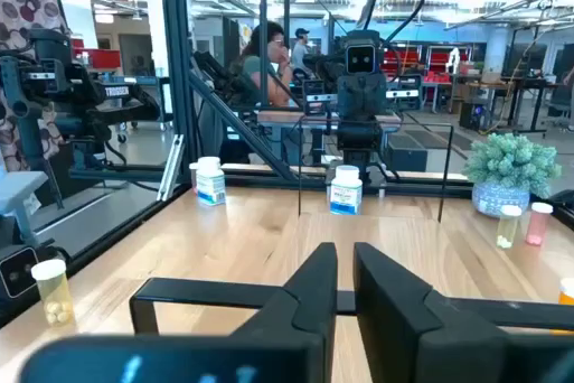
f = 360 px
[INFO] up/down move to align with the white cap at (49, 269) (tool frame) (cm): down 12.9
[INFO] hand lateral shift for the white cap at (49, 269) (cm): left 26.6
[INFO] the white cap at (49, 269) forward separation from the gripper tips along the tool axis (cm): 20.3
